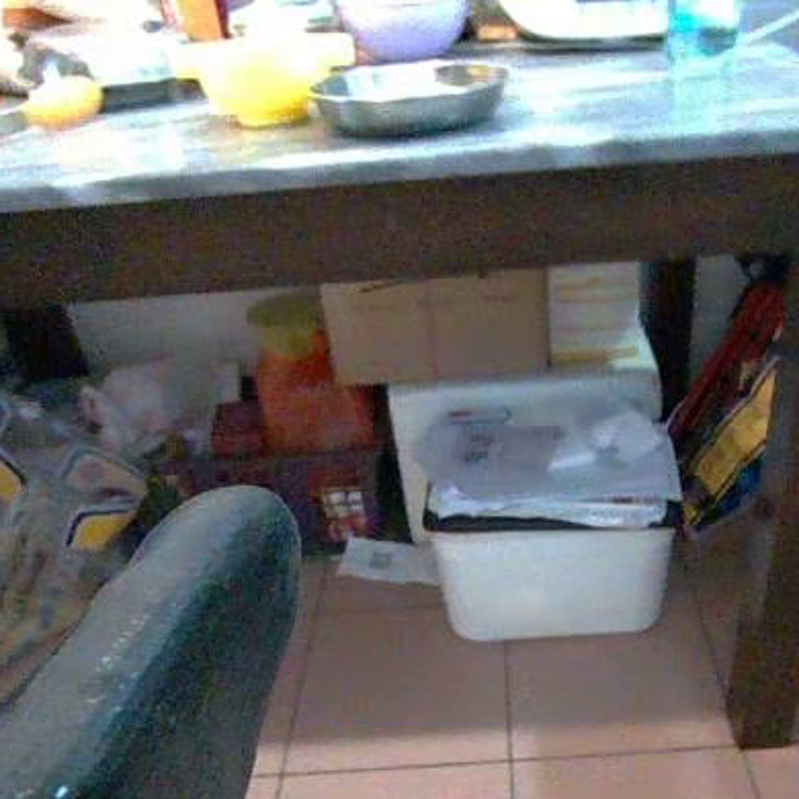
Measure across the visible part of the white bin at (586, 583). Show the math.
Real size ≈ 29.2 cm
Opposite edges: (443, 585), (665, 583)
Size in the image = √((665 − 443)² + (585 − 583)²) = 222 px
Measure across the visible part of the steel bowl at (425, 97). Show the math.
Real size ≈ 13.5 cm
Opposite edges: (317, 105), (501, 93)
Size in the image = √((501 − 317)² + (105 − 93)²) = 184 px
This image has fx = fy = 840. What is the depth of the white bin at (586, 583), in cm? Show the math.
Distance from the camera = focal length × real size ÷ size in the image = 840 × 29.2 ÷ 222 = 110.5 cm
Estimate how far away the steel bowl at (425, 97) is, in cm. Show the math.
Distance from the camera = focal length × real size ÷ size in the image = 840 × 13.5 ÷ 184 = 61.6 cm
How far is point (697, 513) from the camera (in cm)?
124.3
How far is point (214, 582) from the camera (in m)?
0.076
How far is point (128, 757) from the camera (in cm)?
6.0
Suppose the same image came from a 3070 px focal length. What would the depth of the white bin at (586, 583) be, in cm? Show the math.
Distance from the camera = focal length × real size ÷ size in the image = 3070 × 29.2 ÷ 222 = 403.8 cm
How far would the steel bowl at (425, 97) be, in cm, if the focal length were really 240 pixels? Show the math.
Distance from the camera = focal length × real size ÷ size in the image = 240 × 13.5 ÷ 184 = 17.6 cm
